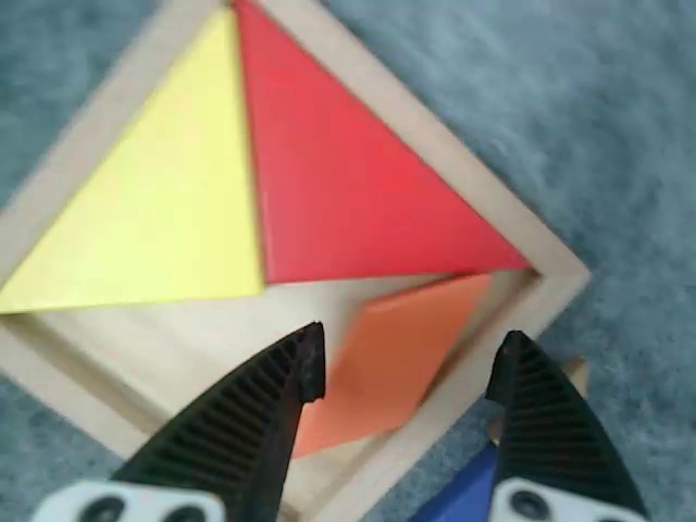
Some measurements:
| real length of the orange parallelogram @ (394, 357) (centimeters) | 6 |
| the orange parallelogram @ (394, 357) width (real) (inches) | 1 |
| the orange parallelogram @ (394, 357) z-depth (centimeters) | 13 |
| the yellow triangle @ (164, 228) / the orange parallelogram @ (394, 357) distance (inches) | 3 |
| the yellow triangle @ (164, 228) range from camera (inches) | 5 |
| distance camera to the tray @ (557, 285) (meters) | 0.13 |
